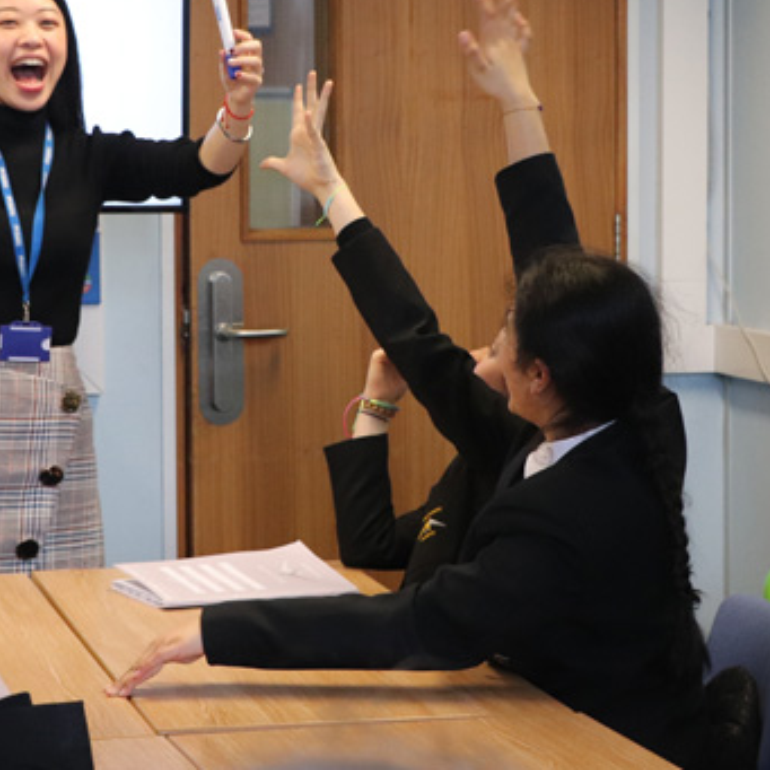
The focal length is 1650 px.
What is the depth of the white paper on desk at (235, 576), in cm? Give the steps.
Edge pixels: (114, 588), (334, 568)
True size: about 32.9 cm
Size in pixels = sqrt((334 - 114)^2 + (588 - 568)^2) = 221 px
Depth = focal length * true size / size in pixels = 1650 * 32.9 / 221 = 245.6 cm
